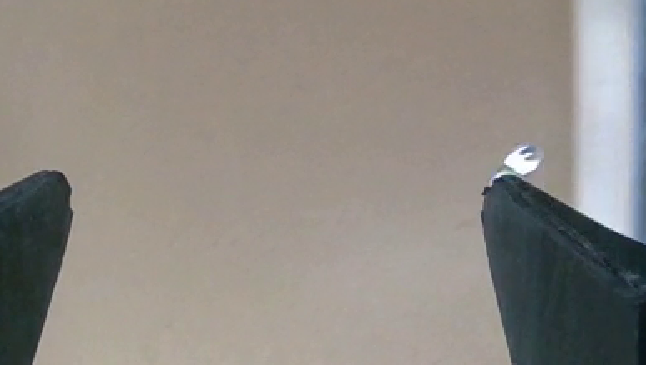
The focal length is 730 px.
Q1. depth of the spot at pixel [359, 139]
Don't use digits.
A1. Twenty-six centimetres.

Q2. Does the spot at pixel [316, 269] fall at a range of less than 50 centimetres from the camera? Write 1 for yes and 0 for no.
A2. 1

Q3. What's the range from the camera to the spot at pixel [478, 139]? Don't use digits.
A3. Twenty-four centimetres.

